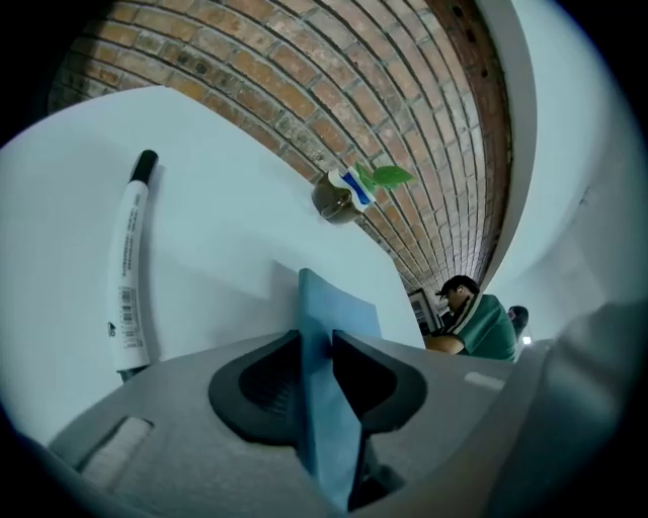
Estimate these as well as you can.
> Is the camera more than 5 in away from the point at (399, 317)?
Yep.
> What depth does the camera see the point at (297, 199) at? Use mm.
228 mm.
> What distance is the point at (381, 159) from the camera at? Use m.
0.378 m.
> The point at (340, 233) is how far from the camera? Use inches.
11.5 in.
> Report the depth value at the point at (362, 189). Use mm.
225 mm.
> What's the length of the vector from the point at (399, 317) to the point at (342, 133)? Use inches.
18.5 in.
